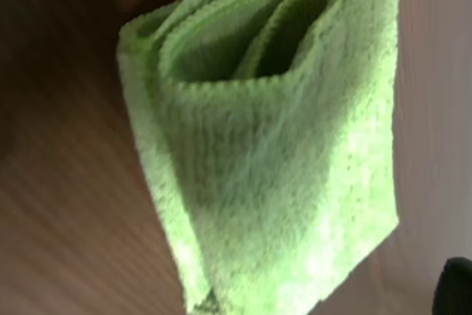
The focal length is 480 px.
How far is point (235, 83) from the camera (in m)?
0.10
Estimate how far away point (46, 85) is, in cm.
13.3
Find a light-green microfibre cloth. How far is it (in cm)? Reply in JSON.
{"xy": [259, 61], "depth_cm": 12.5}
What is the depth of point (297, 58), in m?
0.11
